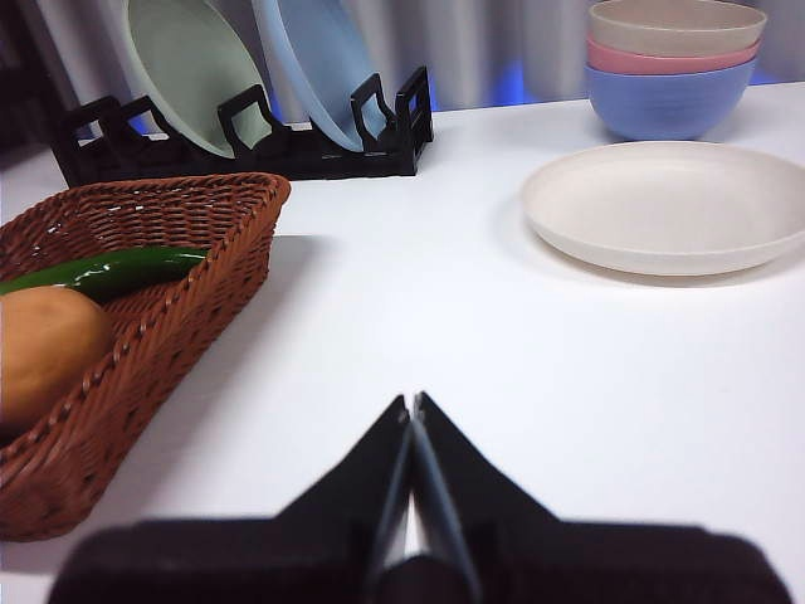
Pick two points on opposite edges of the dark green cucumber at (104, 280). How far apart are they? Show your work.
Physical size ~ 3.0 cm
Edges: (98, 255), (109, 299)
Apparent size = sqrt((109 - 98)**2 + (299 - 255)**2) = 45 px
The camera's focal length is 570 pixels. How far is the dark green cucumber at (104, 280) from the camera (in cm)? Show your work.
Distance = focal length * physical size / apparent size = 570 * 3.0 / 45 = 38.0 cm
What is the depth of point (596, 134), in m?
0.619
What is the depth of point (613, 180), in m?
0.478
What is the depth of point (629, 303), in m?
0.345
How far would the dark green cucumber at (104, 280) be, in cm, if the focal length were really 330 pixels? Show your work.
Distance = focal length * physical size / apparent size = 330 * 3.0 / 45 = 22.0 cm
